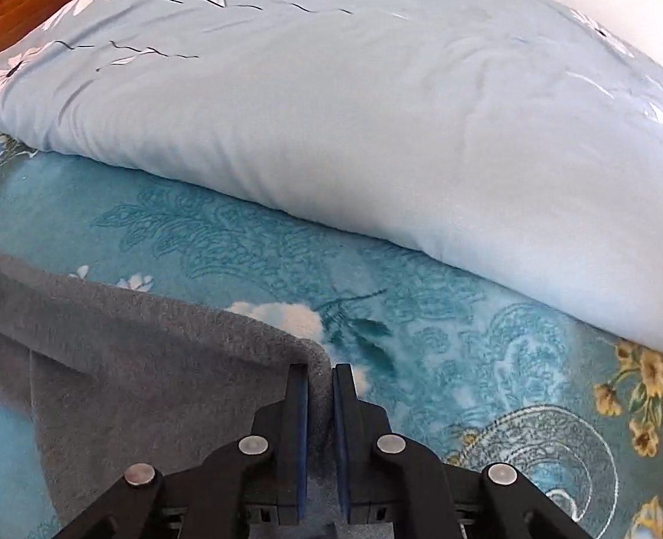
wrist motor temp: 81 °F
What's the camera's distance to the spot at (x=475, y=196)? The spot at (x=475, y=196) sits about 8.7 inches away.
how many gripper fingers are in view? Two fingers
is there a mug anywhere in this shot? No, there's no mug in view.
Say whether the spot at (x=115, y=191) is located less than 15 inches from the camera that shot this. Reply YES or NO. YES
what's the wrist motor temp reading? 81 °F
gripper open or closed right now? It's nearly closed, with grey fabric pinched between the fingers.
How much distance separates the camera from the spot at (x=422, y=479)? It's about 2.5 inches away.
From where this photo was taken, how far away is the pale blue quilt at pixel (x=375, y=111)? Estimated at 10.4 inches.
